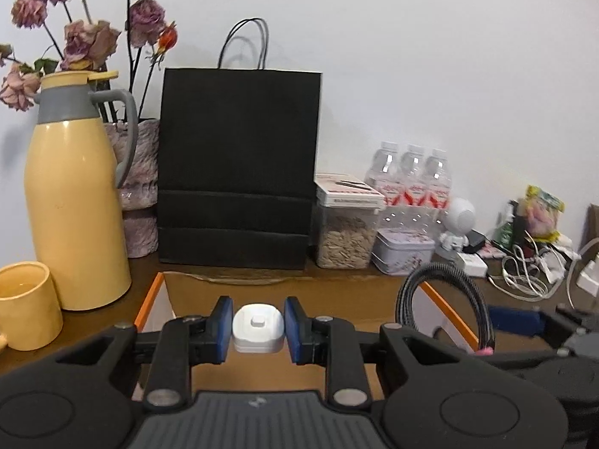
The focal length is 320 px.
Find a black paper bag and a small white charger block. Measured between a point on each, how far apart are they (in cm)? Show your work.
Black paper bag: at (236, 178), depth ≈ 49.7 cm
Small white charger block: at (258, 325), depth ≈ 12.4 cm
Offset across the image ≈ 12.5 cm
Depth offset = 49.7 − 12.4 = 37.3 cm
Distance = √(offset across the image² + depth offset²) = √(12.5² + 37.3²) = 39.3 cm
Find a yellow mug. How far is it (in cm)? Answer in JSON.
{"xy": [23, 306], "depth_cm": 27.3}
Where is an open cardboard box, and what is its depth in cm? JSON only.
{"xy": [155, 297], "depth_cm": 32.0}
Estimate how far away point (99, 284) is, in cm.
38.2
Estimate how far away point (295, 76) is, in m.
0.439
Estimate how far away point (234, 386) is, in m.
0.292
